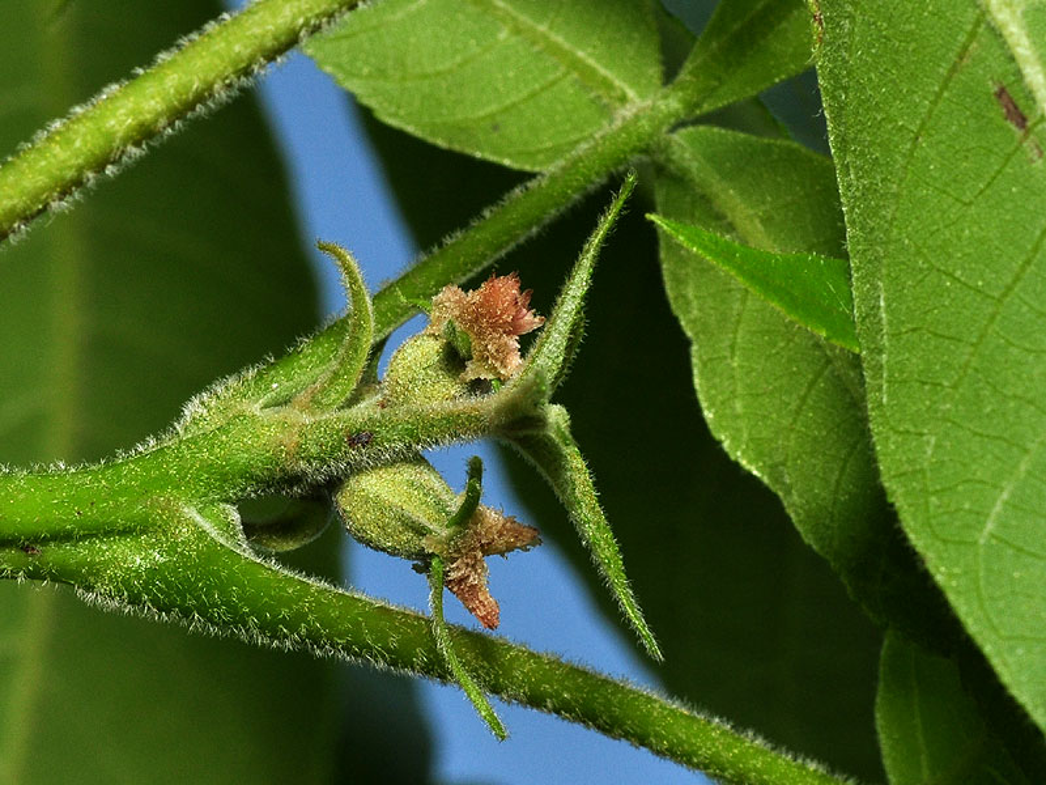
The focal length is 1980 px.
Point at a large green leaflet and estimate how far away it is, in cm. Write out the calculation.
Pixel: (764, 347)
Endpoints: (709, 127), (858, 594)
Size in pixels = √((858 - 709)² + (594 - 127)²) = 490 px
Actual size ≈ 4.6 cm
Distance from the camera = focal length × actual size / size in pixels = 1980 × 4.6 / 490 = 18.6 cm
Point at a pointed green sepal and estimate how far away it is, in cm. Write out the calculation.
Pixel: (585, 512)
Endpoints: (548, 407), (658, 661)
Size in pixels = √((658 - 548)² + (661 - 407)²) = 277 px
Actual size ≈ 1.9 cm
Distance from the camera = focal length × actual size / size in pixels = 1980 × 1.9 / 277 = 13.6 cm
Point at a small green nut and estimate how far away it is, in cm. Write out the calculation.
Pixel: (432, 527)
Endpoints: (345, 480), (528, 548)
Size in pixels = √((528 - 345)² + (548 - 480)²) = 195 px
Actual size ≈ 1.5 cm
Distance from the camera = focal length × actual size / size in pixels = 1980 × 1.5 / 195 = 15.2 cm
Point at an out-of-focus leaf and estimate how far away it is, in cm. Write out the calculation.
Pixel: (782, 280)
Endpoints: (651, 215), (853, 317)
Size in pixels = √((853 - 651)² + (317 - 215)²) = 226 px
Actual size ≈ 1.7 cm
Distance from the camera = focal length × actual size / size in pixels = 1980 × 1.7 / 226 = 14.9 cm
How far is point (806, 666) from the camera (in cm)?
25.2
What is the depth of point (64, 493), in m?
0.150
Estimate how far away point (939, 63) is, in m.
0.149
